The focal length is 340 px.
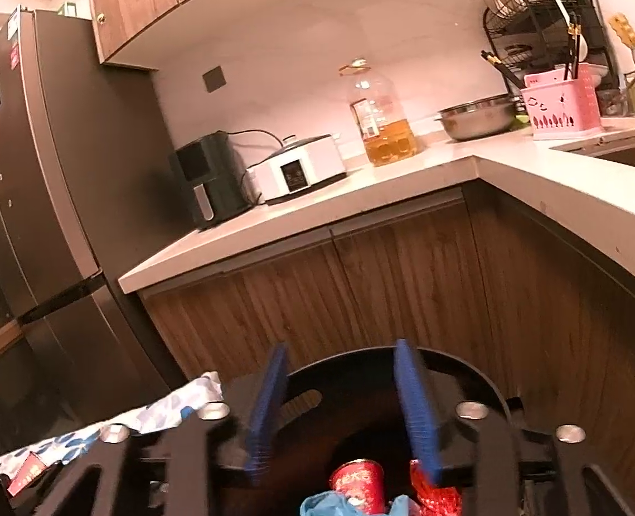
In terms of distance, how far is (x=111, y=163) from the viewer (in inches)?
36.89

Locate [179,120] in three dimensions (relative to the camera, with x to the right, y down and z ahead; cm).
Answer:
(-58.4, -57.4, 126.0)

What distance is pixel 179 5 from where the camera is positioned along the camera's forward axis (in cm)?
77.4

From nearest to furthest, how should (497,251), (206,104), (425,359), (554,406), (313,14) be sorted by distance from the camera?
(425,359) → (554,406) → (497,251) → (313,14) → (206,104)

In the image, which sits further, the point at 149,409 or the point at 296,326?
the point at 296,326

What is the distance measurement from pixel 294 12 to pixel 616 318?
1.326 m

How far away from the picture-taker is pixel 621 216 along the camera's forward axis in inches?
6.40

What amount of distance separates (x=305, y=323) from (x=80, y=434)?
0.578m

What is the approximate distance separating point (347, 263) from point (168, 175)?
87.7 centimetres

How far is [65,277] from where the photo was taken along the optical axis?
772mm

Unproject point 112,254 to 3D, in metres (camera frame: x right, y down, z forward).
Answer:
(-0.611, -0.013, 0.881)

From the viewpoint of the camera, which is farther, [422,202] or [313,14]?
[313,14]

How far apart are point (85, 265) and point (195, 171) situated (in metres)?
0.484

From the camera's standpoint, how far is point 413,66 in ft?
3.403

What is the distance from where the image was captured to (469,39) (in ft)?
3.115

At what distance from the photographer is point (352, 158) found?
46.72 inches

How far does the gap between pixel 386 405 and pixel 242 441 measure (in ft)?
0.859

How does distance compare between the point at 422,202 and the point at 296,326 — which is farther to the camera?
the point at 296,326

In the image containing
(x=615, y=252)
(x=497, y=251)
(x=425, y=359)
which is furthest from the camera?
(x=497, y=251)

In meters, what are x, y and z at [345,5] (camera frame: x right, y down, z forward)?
(0.085, -0.928, 0.993)

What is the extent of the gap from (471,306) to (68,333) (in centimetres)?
118.2

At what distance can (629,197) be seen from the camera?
0.169 metres

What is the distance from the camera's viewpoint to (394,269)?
0.731 meters
